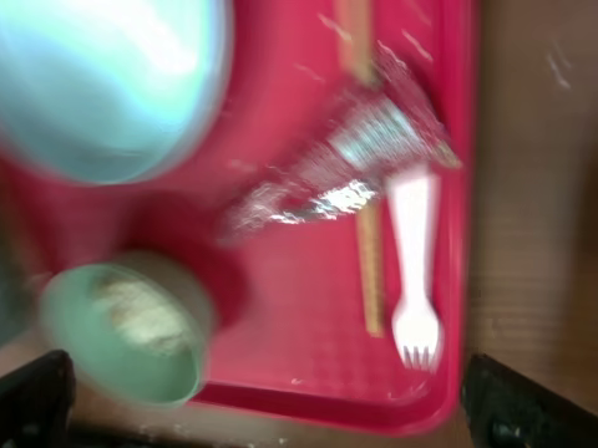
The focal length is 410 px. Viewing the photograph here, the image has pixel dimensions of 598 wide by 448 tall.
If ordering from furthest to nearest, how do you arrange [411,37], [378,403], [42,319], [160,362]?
[42,319], [160,362], [378,403], [411,37]

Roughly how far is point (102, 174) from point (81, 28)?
0.093 m

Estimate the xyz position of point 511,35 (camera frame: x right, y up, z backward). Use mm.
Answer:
(94, 84, -186)

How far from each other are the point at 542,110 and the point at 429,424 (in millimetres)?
212

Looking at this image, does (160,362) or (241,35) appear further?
(160,362)

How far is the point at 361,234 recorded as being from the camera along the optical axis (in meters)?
0.245

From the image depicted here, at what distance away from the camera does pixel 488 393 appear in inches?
3.42

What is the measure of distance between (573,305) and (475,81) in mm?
133

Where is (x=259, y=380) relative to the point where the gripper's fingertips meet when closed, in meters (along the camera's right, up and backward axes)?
(-0.025, -0.092, -0.231)

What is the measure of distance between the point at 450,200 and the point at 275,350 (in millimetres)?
170

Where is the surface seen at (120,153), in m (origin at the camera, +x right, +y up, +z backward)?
(-0.125, 0.049, -0.272)

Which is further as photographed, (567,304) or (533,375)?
(533,375)

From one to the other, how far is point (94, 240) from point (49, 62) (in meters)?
0.136

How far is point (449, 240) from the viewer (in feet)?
0.748

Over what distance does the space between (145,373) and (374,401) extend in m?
0.182

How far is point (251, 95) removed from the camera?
0.750ft

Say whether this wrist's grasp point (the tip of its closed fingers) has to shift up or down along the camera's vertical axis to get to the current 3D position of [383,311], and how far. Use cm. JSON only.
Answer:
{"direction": "down", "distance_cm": 2.2}

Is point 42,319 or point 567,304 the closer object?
point 567,304

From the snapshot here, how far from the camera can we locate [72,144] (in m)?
0.272

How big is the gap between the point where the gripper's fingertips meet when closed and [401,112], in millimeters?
159

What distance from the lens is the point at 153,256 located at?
29.6cm

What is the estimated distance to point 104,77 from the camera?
0.822 ft

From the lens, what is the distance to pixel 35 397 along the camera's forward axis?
7.5cm

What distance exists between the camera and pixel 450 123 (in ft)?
0.670

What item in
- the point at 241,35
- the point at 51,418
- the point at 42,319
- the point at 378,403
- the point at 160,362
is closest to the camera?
the point at 51,418

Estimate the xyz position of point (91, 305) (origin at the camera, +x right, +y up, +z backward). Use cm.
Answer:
(-16.5, -6.5, -30.9)

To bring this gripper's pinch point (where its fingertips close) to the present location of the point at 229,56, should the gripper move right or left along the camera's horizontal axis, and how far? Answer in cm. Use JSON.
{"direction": "left", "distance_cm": 3.1}
